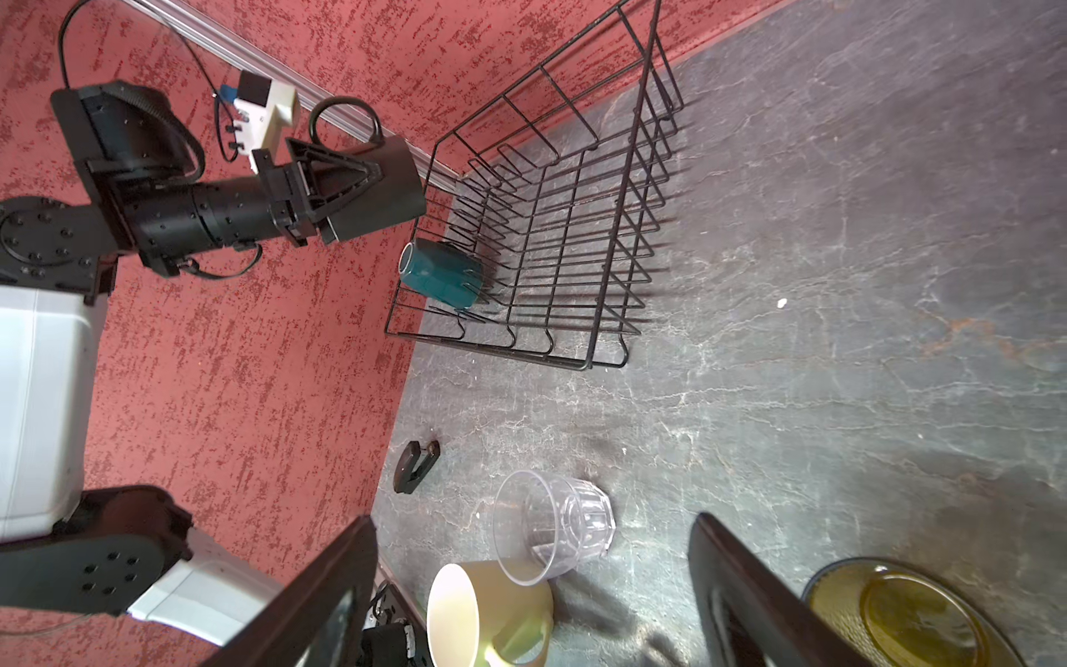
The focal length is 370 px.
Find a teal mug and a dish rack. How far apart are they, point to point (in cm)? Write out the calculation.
Teal mug: at (439, 269), depth ≈ 55.3 cm
Dish rack: at (550, 207), depth ≈ 55.6 cm
Difference across the image ≈ 18.6 cm
Depth difference = 55.6 − 55.3 = 0.3 cm
Total distance = √(difference across the image² + depth difference²) = √(18.6² + 0.3²) = 18.6 cm
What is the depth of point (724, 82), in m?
0.389
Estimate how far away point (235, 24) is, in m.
0.593
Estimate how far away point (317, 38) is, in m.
0.579
